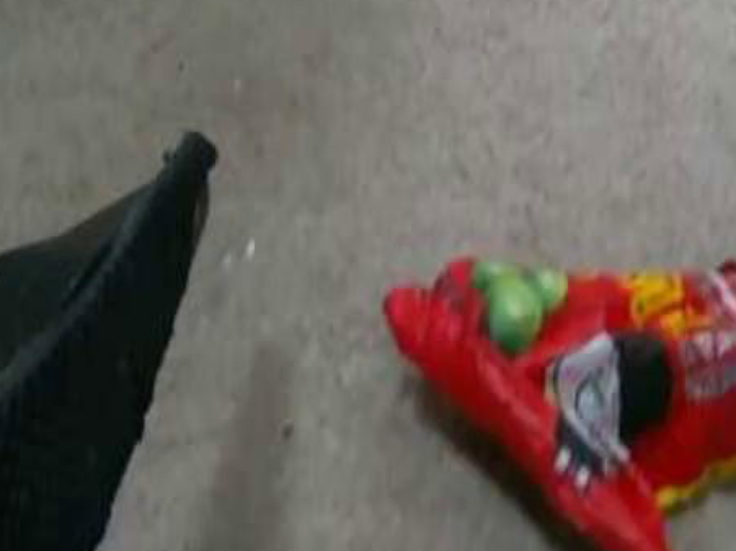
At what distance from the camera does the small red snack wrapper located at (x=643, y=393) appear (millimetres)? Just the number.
114
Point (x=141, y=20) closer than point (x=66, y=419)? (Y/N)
N
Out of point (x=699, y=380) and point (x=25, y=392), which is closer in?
point (x=25, y=392)
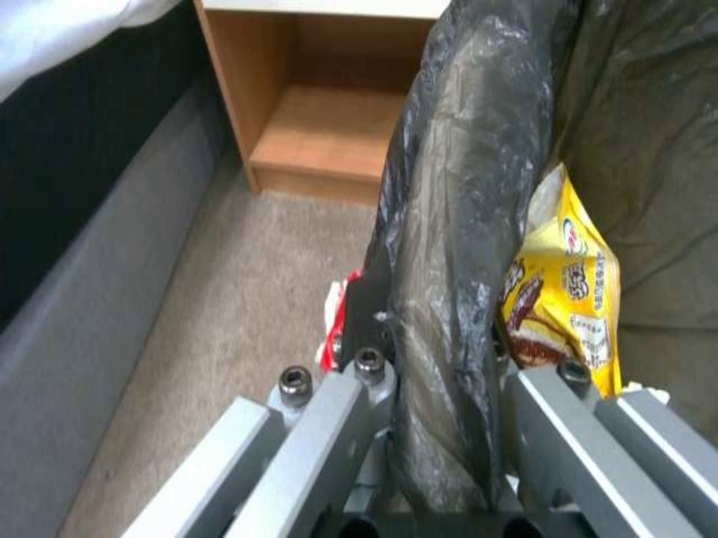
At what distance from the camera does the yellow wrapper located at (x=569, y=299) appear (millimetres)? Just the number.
250
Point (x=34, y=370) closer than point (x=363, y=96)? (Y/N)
Y
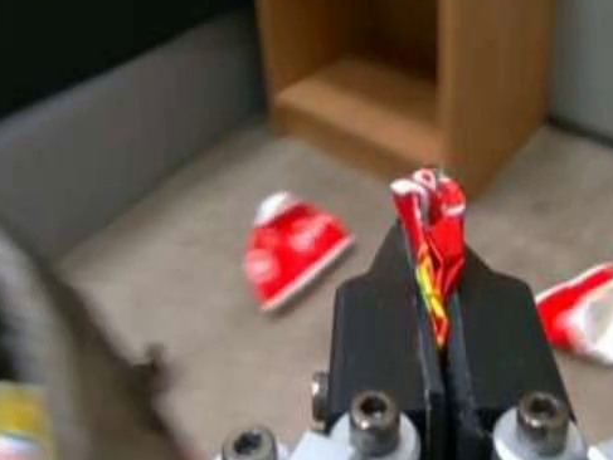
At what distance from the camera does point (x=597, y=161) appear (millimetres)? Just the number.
1015
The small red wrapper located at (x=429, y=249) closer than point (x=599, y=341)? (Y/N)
Y
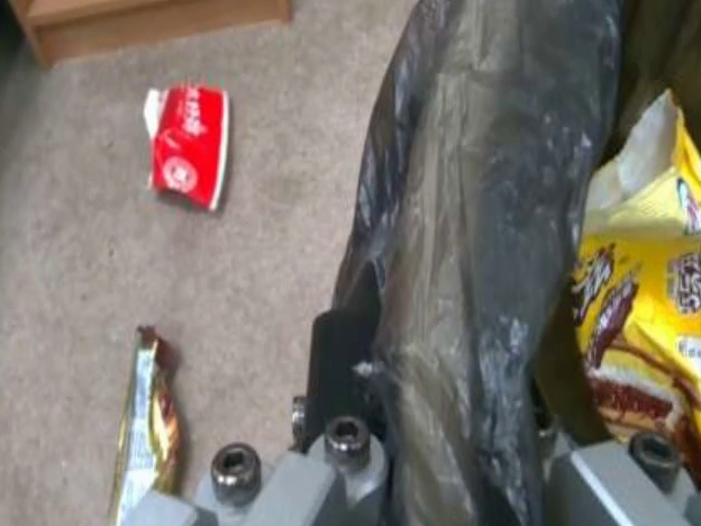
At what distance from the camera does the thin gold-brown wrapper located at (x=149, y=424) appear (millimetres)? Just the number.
547
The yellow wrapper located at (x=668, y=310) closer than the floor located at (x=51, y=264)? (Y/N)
Y
